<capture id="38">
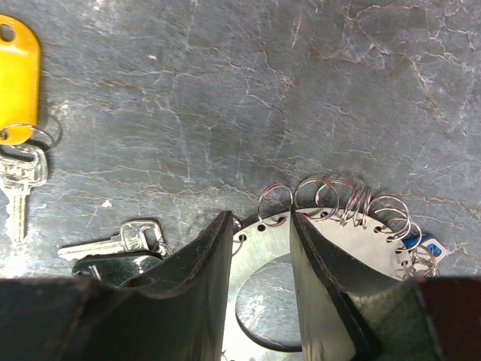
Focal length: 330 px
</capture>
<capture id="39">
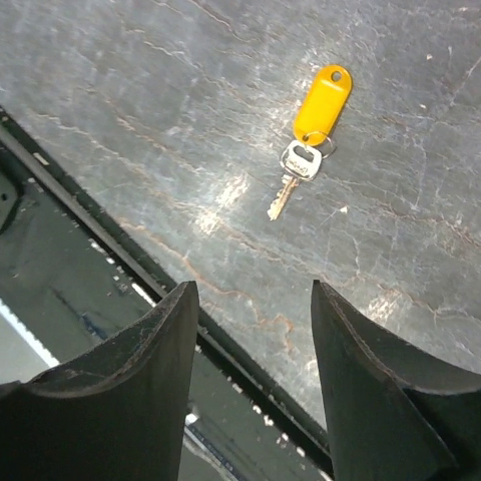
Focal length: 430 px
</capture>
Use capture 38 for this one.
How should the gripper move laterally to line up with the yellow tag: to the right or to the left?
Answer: left
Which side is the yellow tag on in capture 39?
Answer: right
